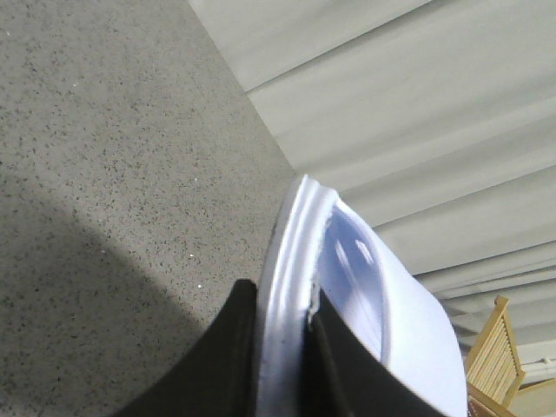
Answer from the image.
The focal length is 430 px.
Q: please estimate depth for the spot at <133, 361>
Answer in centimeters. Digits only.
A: 28.2
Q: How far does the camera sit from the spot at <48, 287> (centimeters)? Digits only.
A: 24.2
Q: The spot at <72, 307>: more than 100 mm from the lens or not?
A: yes
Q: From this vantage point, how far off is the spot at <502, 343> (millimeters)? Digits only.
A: 1014
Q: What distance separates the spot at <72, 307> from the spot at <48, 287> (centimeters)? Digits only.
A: 2.0
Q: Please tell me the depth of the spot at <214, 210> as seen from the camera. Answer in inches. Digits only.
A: 17.2
